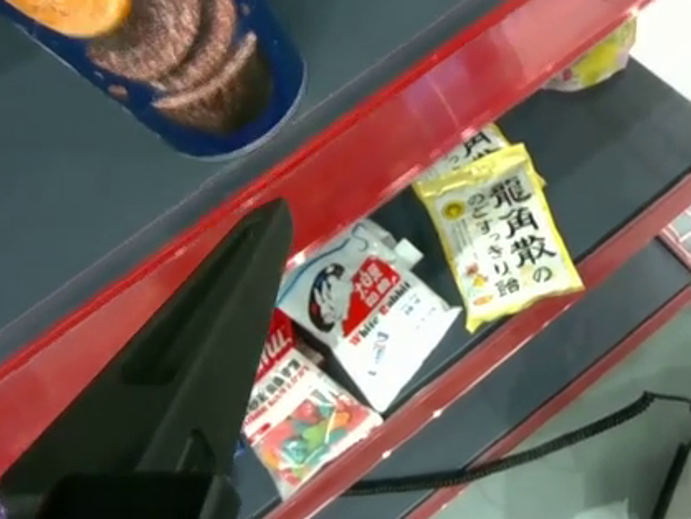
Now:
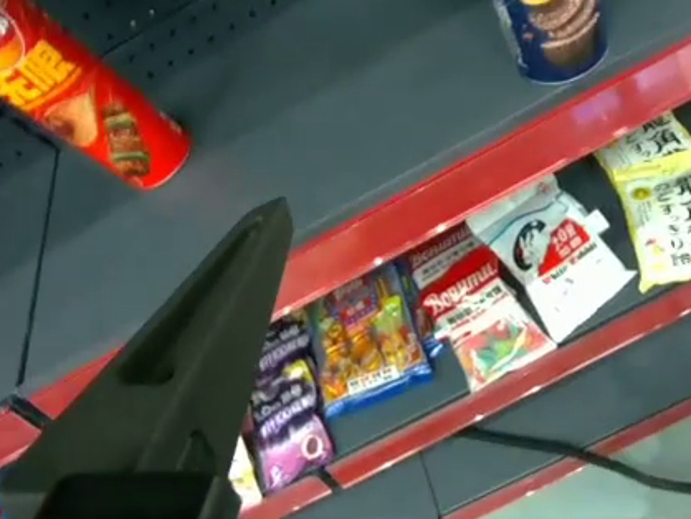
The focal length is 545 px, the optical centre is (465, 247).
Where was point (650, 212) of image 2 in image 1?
[467, 233]
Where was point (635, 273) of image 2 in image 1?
[460, 311]
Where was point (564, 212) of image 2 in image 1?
[365, 249]
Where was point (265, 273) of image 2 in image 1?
on the gripper
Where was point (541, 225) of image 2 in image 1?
[339, 270]
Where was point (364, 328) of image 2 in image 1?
hidden
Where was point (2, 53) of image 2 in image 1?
out of view
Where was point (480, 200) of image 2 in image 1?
hidden
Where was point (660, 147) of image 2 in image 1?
[468, 150]
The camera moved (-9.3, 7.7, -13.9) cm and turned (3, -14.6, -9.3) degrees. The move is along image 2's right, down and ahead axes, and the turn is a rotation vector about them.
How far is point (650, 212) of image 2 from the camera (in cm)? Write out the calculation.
Same point in image 1: (467, 233)
Lens distortion: small
Corrected for the turn = (467, 233) rotated by (-3, 14.6, 9.3) degrees = (608, 274)
Shift in y = 274 − 212 = 62 px
Pixels from centre = 274 − 247 = 27 px
Depth = (focal length × move down − pixels from centre × move ahead) / shift = (545 × 7.7 − 27 × (-13.9)) / 62 = (4196.5 − (-375.3)) / 62 = 4571.8 / 62 = 73.7 cm
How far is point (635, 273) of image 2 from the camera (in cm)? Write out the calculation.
Same point in image 1: (460, 311)
Lens distortion: small
Corrected for the turn = (460, 311) rotated by (-3, 14.6, 9.3) degrees = (588, 352)
Shift in y = 352 − 273 = 79 px
Pixels from centre = 352 − 247 = 105 px
Depth = (focal length × move down − pixels from centre × move ahead) / shift = (545 × 7.7 − 105 × (-13.9)) / 79 = (4196.5 − (-1459.5)) / 79 = 5656 / 79 = 71.6 cm
